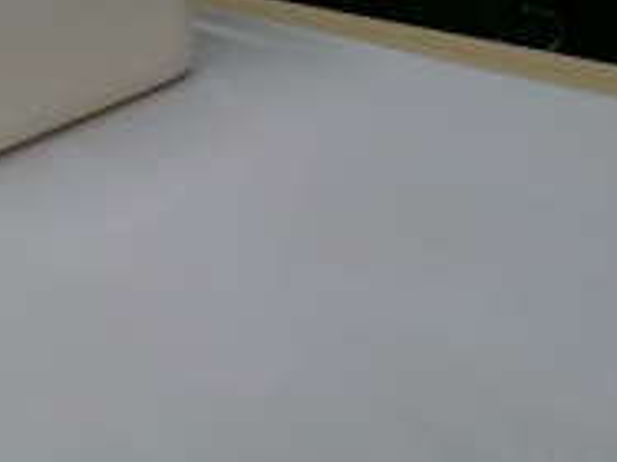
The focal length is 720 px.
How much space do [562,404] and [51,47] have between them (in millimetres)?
303

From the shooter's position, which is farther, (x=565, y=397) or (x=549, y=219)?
(x=549, y=219)

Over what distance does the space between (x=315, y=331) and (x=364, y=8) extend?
1266 mm

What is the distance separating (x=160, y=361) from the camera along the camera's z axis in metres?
0.25

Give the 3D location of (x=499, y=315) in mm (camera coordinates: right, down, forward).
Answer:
(67, 30, 262)

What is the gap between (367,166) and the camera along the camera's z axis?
35.6 cm

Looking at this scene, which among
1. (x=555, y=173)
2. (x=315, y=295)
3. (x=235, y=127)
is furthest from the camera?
(x=235, y=127)

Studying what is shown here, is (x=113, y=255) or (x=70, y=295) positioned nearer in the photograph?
(x=70, y=295)

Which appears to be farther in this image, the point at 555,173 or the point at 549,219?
the point at 555,173

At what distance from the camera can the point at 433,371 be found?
240 millimetres

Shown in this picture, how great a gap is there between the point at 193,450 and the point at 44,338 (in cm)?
8.2

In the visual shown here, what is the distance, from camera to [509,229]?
30.6 centimetres

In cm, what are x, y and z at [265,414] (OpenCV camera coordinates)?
(-1.4, 5.9, 22.7)

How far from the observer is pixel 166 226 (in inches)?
12.54

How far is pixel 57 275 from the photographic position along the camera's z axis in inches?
11.46

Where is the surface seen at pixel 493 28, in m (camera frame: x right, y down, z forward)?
(0.360, -0.401, 1.495)

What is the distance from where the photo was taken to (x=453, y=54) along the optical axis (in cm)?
52.8

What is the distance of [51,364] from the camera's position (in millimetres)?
247

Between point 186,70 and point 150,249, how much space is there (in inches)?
7.94

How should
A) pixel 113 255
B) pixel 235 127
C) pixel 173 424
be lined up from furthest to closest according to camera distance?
1. pixel 235 127
2. pixel 113 255
3. pixel 173 424

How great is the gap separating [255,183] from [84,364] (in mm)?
134

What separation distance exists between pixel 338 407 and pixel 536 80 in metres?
0.27

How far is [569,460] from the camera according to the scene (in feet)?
0.69
